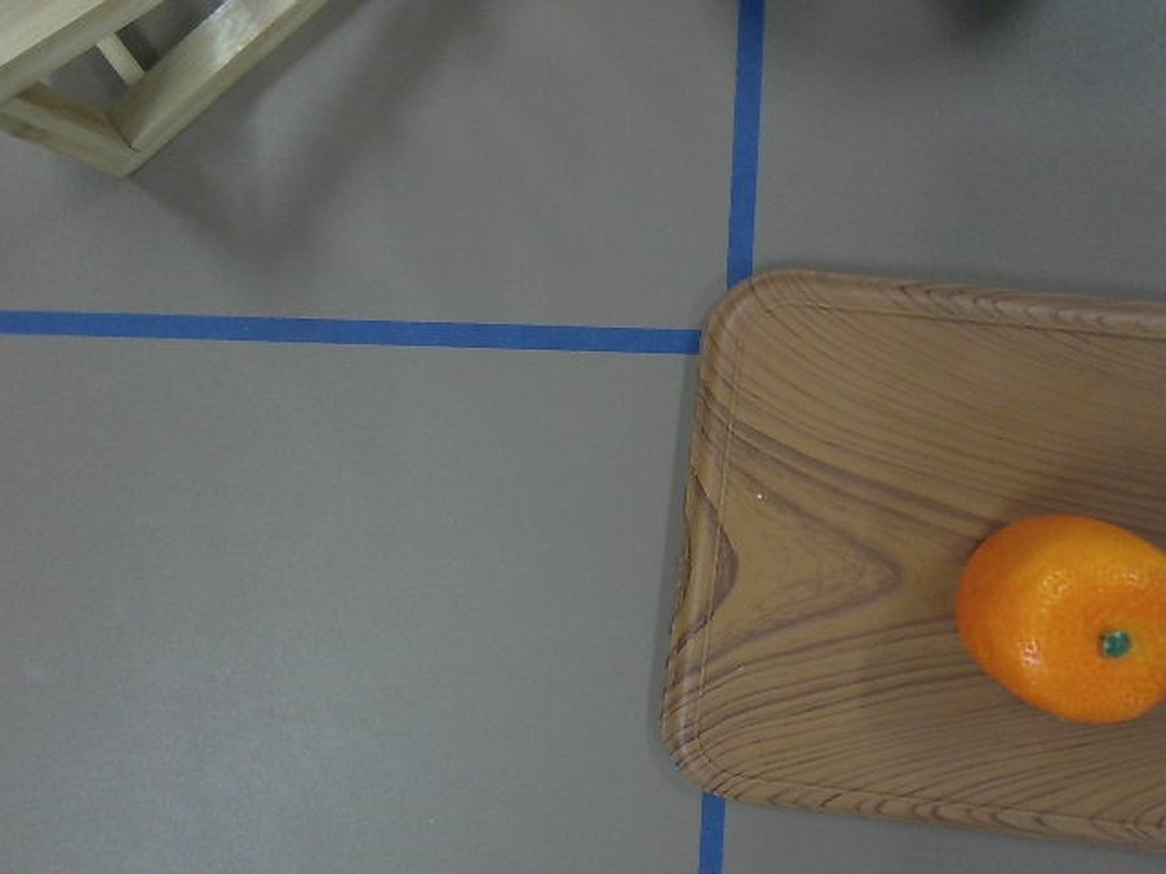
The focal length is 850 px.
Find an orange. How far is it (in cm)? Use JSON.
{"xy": [1061, 618], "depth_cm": 28.3}
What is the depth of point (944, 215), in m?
0.331
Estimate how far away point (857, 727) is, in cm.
34.3
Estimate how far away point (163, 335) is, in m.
0.358
